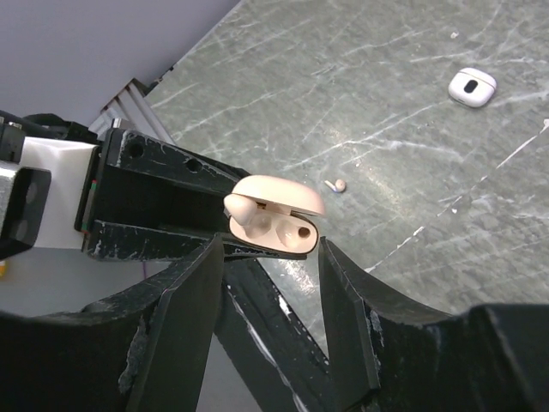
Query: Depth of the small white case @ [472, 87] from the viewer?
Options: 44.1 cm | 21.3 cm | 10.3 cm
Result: 44.1 cm
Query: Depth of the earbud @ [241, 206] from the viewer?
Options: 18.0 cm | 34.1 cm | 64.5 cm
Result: 18.0 cm
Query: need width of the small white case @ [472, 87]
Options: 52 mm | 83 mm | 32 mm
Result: 52 mm
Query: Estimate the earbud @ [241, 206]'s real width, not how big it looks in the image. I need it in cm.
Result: 1.8 cm
